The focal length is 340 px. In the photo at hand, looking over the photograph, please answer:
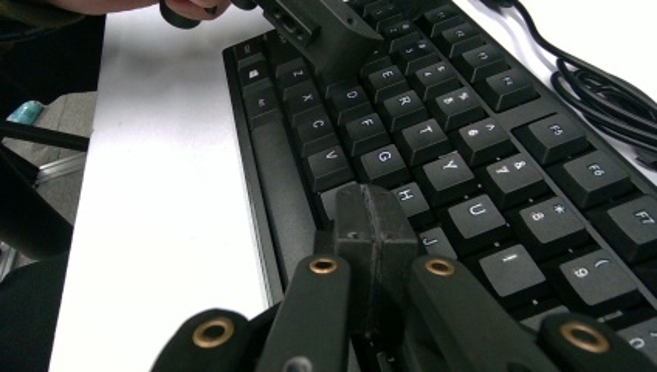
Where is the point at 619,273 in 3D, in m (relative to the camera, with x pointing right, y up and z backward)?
(0.079, -0.024, -0.091)

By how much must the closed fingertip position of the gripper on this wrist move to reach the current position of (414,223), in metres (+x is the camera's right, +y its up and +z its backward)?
(0.020, -0.006, -0.001)

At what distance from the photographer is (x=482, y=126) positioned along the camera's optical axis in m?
0.13

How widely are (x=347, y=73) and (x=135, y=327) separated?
0.419 ft

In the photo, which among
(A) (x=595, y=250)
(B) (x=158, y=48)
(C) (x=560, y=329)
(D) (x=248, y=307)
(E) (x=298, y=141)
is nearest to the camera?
(C) (x=560, y=329)

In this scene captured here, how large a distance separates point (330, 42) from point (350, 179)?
49mm

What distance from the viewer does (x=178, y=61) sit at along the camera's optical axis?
22.6cm

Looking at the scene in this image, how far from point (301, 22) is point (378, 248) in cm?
8.3

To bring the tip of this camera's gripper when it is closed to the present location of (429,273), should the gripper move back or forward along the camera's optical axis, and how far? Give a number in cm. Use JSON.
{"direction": "back", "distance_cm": 4.6}

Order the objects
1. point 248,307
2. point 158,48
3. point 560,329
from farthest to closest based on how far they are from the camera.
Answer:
point 158,48, point 248,307, point 560,329

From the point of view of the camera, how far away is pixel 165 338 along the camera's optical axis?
126 millimetres

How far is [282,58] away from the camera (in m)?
0.18

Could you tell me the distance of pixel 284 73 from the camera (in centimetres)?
17.1

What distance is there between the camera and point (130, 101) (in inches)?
8.38

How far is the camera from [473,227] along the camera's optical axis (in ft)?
0.35

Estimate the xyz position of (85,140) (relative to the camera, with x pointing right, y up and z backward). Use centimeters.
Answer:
(-82.3, 15.5, -113.6)

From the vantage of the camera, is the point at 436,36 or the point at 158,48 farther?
the point at 158,48

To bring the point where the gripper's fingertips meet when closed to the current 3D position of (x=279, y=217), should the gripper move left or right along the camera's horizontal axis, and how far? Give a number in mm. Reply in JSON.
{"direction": "left", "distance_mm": 27}

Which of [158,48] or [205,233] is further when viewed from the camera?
[158,48]

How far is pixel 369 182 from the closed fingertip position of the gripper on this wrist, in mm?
18

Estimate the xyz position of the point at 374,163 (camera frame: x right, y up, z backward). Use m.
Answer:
(0.017, 0.009, -0.129)

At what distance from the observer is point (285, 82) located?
167mm

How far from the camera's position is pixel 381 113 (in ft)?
0.48

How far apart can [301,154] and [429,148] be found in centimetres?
5.3

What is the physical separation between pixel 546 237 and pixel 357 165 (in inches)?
2.66

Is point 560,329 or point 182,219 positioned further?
point 182,219

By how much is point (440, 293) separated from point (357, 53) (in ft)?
0.28
